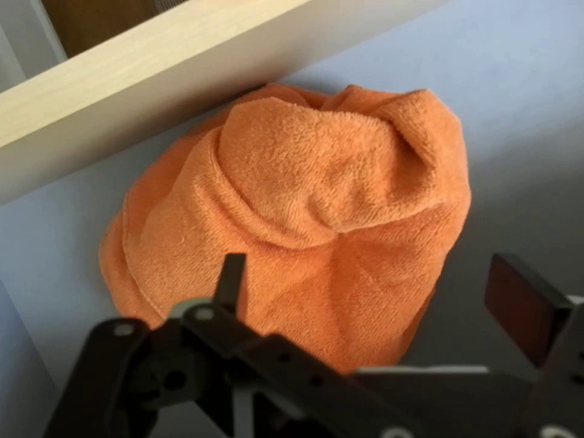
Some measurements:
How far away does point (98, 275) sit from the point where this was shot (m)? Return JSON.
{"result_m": 0.45}
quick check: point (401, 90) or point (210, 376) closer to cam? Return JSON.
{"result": "point (210, 376)"}
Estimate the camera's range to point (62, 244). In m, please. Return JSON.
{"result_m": 0.44}
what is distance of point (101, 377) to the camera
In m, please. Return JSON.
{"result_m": 0.09}
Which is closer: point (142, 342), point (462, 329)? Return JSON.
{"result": "point (142, 342)"}
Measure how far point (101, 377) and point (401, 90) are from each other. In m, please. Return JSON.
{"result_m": 0.36}
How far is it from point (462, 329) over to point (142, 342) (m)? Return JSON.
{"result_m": 0.40}
